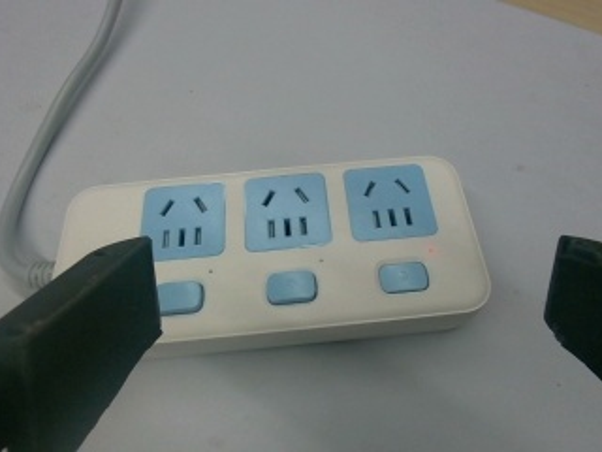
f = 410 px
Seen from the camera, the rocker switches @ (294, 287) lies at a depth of 6in.
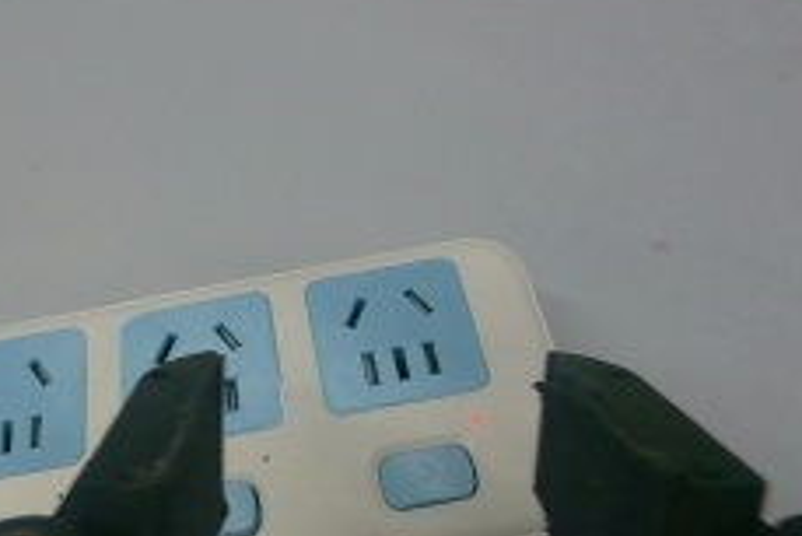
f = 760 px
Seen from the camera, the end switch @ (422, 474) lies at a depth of 6in.
